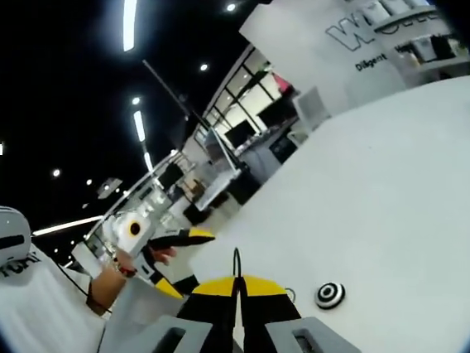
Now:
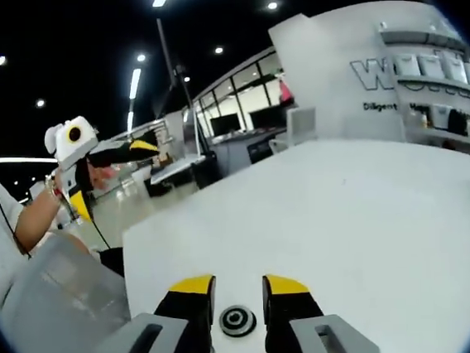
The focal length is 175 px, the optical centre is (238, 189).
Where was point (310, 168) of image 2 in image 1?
[337, 147]
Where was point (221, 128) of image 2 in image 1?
[239, 137]
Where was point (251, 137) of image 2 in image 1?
[270, 137]
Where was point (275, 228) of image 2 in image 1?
[329, 210]
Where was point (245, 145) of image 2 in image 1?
[266, 146]
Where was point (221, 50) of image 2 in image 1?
[206, 66]
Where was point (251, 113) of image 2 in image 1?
[259, 115]
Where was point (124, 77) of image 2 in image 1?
[127, 124]
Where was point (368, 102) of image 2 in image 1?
[359, 62]
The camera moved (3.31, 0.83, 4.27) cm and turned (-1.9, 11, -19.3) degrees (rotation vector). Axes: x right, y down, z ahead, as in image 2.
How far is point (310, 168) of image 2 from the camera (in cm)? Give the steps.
Match in image 1: (337, 147)
Lens distortion: too large to triangulate
Estimated depth ~ 60.6 cm
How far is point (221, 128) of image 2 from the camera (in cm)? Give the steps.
Match in image 1: (239, 137)
Lens distortion: small
Without the rotation = (239, 137) rotated by (1.9, -11, 19.3) degrees = (224, 128)
Disparity in x = 224 - 221 = 3 px, too small to triangulate
Estimated depth ~ 274.0 cm
